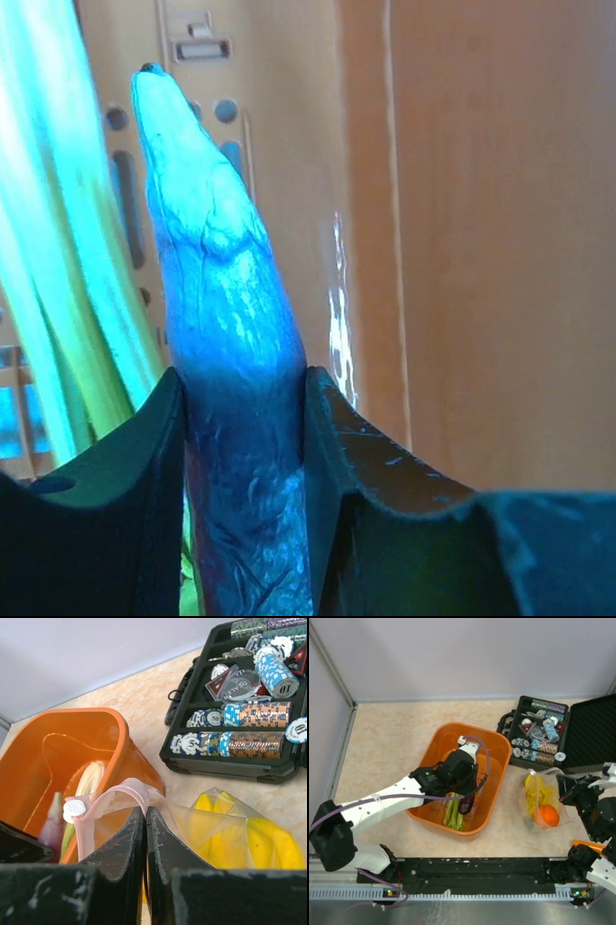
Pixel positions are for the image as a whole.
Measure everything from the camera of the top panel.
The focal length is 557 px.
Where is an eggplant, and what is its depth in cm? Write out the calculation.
Pixel: (211, 258)
Opposite edges: (169, 350), (298, 332)
Size in pixels = sqrt((298 - 169)**2 + (350 - 332)**2) = 130 px
Real size ~ 3.0 cm
Distance = focal length * real size / size in pixels = 557 * 3.0 / 130 = 12.9 cm
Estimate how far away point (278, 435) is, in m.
0.125
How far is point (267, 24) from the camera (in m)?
0.238
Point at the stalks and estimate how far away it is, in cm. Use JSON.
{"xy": [18, 194], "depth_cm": 19.6}
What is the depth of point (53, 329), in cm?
20.9
